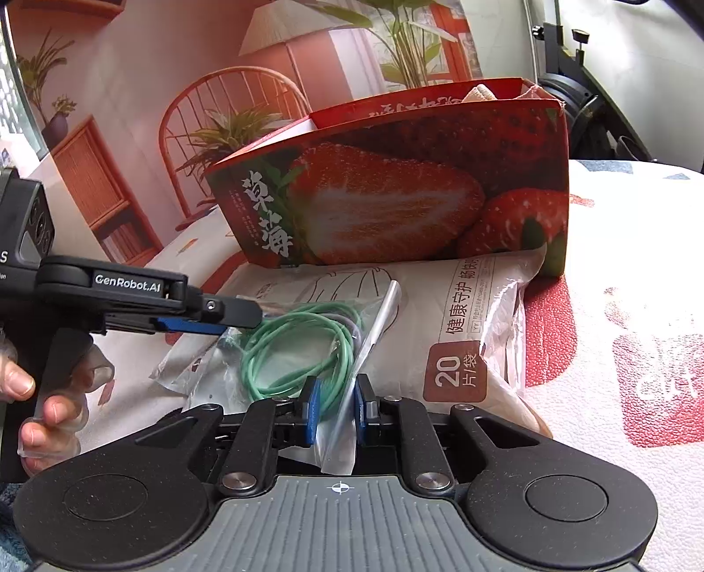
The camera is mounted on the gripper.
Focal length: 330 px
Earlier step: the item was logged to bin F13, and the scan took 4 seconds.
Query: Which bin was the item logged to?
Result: The item was logged to bin F13.
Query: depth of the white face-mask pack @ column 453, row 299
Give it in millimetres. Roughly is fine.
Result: It's 173 millimetres away.
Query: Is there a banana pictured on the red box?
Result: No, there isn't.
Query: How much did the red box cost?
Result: I can't tell the price from the photo.
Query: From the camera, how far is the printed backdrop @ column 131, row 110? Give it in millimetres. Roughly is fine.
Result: About 624 millimetres from the camera.
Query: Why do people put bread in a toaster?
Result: They do it to make the bread warm, brown and crisp.
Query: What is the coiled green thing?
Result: A coiled cable or cord
